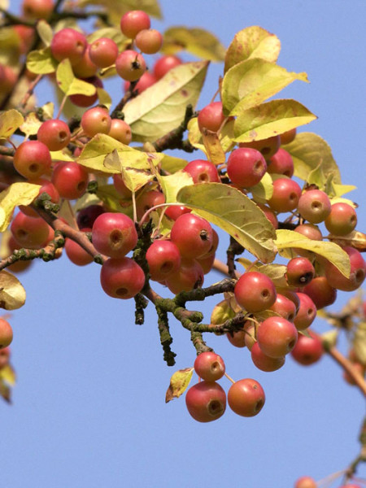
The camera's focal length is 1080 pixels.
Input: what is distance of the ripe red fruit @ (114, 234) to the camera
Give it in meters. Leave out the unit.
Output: 0.513
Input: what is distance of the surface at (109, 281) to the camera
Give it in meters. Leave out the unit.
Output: 0.522
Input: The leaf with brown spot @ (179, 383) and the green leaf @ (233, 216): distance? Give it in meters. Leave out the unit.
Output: 0.087
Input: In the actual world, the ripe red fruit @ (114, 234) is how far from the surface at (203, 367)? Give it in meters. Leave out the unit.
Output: 0.077
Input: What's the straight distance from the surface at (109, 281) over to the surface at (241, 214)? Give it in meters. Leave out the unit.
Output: 0.072
